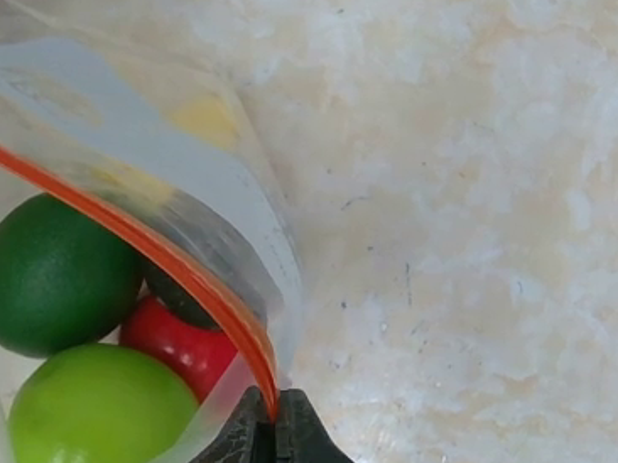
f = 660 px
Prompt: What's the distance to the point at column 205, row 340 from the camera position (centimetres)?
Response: That's 27.8 cm.

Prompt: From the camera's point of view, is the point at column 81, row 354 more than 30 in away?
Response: No

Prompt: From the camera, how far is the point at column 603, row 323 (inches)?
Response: I'd say 15.2 in.

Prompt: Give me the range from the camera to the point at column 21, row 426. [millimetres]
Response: I'd estimate 243 mm.

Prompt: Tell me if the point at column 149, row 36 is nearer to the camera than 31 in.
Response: Yes

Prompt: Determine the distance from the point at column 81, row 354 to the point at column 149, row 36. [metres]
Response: roughly 0.194 m

